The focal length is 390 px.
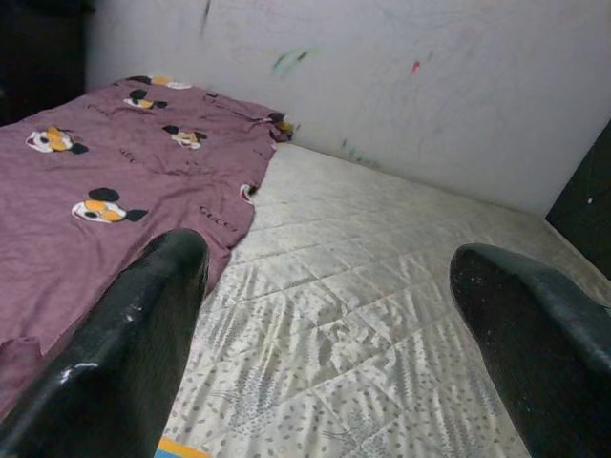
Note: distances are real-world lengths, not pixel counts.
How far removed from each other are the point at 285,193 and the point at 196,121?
1.360ft

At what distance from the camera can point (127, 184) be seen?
842 mm

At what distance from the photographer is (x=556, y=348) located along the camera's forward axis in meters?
0.063

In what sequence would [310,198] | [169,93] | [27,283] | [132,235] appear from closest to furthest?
[27,283] → [132,235] → [310,198] → [169,93]

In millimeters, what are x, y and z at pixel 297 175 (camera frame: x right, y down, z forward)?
(-37, -173, 1205)

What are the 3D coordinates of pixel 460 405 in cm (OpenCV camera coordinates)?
(23.2, 26.9, 59.7)

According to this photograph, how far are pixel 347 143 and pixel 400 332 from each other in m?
0.906

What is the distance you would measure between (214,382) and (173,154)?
68.3cm

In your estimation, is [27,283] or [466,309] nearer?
[466,309]

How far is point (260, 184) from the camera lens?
1.062 m

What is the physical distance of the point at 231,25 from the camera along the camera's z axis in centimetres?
129.3

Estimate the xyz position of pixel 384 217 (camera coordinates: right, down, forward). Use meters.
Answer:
(0.216, -0.040, 1.123)

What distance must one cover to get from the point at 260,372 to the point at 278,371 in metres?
0.027

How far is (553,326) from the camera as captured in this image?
6.4 cm

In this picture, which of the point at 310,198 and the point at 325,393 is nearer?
the point at 325,393

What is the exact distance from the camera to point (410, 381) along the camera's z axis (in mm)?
613

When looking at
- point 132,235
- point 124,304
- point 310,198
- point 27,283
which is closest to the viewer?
point 124,304

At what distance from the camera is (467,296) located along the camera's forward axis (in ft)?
0.309

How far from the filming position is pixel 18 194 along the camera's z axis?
71.3cm

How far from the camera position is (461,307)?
3.86 inches

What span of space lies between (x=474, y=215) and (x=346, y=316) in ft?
2.790

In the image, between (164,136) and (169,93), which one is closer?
(164,136)

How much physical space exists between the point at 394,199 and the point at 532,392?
1.229 m
